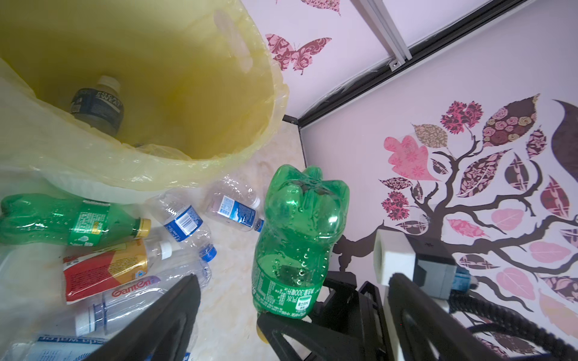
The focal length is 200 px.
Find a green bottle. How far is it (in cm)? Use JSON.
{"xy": [306, 202], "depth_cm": 13.2}
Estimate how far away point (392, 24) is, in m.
0.47
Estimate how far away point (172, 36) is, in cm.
32.0
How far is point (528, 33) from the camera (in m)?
0.46
